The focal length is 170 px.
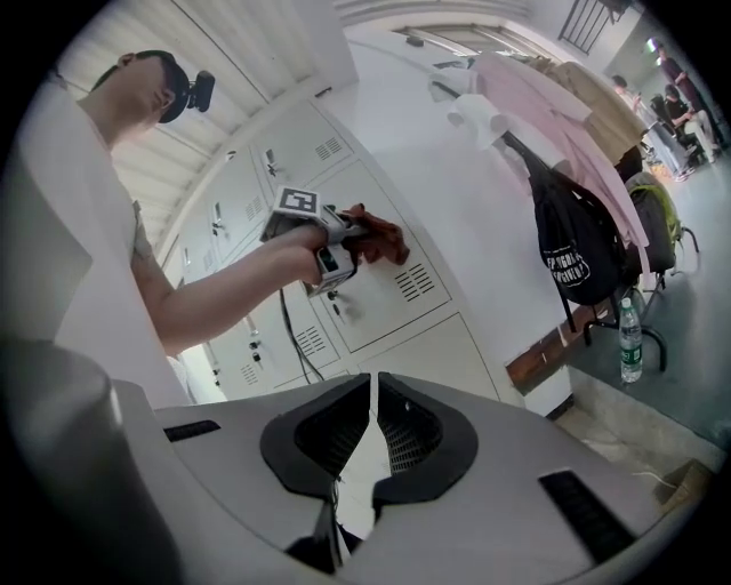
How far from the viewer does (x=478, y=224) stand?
0.692 meters

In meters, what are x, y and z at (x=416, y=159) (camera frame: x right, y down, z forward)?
(0.245, -0.673, 0.745)

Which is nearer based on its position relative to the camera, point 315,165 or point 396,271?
point 396,271

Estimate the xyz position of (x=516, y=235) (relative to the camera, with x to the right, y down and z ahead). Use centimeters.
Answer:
(70.6, -26.1, 65.5)

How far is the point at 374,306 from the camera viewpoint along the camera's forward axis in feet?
1.227

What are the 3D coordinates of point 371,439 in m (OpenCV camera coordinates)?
(0.009, 0.394, 0.375)

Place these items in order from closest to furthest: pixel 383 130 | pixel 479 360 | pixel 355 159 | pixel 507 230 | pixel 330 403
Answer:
pixel 330 403
pixel 479 360
pixel 355 159
pixel 507 230
pixel 383 130

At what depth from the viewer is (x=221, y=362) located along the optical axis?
47.9cm

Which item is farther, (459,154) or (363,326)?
(459,154)

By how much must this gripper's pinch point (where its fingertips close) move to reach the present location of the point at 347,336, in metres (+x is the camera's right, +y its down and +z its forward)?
(-0.040, 0.052, 0.279)

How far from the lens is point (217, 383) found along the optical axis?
483 millimetres

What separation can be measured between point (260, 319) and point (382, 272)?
1.189 feet

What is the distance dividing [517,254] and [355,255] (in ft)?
2.664

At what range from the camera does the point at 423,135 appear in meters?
0.735

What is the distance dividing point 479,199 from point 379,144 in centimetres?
60.1

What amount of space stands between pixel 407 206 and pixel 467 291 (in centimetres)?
53.3

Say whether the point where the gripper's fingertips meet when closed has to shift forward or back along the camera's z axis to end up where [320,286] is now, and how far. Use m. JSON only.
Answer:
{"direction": "forward", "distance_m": 0.116}

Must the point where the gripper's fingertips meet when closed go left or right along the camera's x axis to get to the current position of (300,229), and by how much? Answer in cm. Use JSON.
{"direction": "left", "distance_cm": 8.3}

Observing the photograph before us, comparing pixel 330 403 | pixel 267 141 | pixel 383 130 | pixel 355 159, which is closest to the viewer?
pixel 330 403

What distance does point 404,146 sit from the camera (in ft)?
2.482

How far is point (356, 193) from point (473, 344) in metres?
0.436

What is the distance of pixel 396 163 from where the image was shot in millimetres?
765

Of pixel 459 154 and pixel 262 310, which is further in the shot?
pixel 459 154

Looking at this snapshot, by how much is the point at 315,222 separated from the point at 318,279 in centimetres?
7.7

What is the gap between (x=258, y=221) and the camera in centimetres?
45.2

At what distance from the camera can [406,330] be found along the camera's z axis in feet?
1.173

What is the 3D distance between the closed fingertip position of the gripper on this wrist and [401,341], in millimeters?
270
